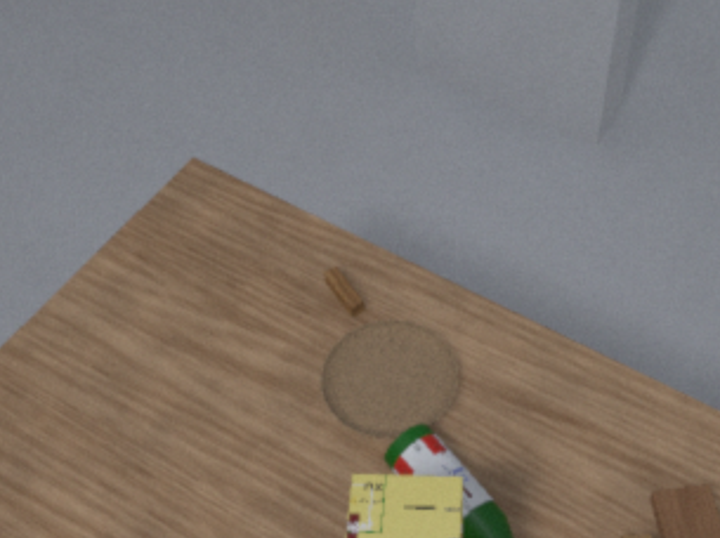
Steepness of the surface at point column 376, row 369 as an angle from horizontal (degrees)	0
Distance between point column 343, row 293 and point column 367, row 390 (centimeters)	11.3
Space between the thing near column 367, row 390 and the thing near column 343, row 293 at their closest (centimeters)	2.3
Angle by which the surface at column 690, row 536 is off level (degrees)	0
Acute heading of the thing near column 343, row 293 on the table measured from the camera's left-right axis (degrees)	59
